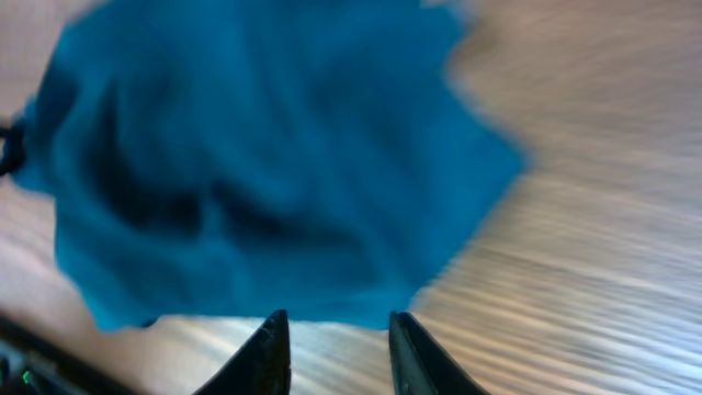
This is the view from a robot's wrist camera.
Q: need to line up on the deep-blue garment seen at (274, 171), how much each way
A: Move the gripper 38 millimetres left and 7 millimetres up.
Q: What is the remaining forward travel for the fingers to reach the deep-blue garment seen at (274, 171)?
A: 98 millimetres along the approach axis.
